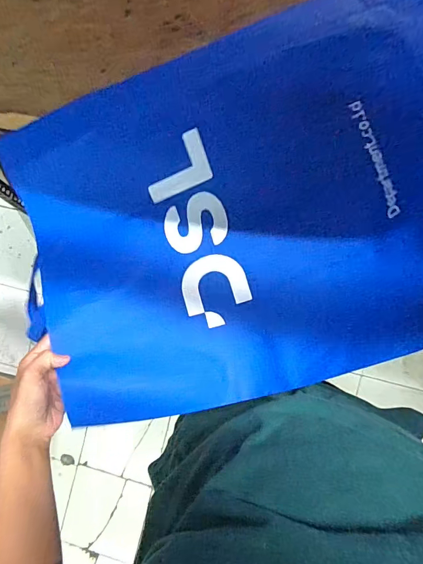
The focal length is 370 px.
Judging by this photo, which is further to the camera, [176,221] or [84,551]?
[84,551]

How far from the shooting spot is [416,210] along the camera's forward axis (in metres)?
0.421

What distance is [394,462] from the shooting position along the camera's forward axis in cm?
30.6

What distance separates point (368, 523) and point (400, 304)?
223 millimetres

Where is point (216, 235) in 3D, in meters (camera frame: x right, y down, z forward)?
(0.001, -0.054, 0.509)

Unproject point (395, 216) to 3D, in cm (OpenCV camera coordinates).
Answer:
(18.3, -6.1, 43.1)

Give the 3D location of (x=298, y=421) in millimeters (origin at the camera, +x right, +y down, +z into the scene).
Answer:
(81, 138, 361)

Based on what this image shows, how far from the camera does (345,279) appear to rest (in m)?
0.444

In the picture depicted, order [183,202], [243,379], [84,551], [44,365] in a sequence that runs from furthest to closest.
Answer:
[84,551] > [183,202] > [243,379] > [44,365]

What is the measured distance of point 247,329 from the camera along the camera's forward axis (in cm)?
47.7

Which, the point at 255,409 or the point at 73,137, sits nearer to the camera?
the point at 255,409

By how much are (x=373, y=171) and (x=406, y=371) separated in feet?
3.560

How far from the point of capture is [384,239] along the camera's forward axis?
0.431 meters

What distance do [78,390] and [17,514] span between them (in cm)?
14.3

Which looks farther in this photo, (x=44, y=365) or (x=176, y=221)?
(x=176, y=221)

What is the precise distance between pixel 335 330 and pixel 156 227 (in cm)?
26.0

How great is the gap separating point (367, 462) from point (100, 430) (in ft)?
4.139

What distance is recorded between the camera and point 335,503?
0.257 m

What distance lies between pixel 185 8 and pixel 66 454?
4.567ft

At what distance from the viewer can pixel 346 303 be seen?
0.437 m

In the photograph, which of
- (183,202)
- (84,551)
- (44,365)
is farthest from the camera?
(84,551)

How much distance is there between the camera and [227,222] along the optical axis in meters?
0.507

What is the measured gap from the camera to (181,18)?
0.526 m
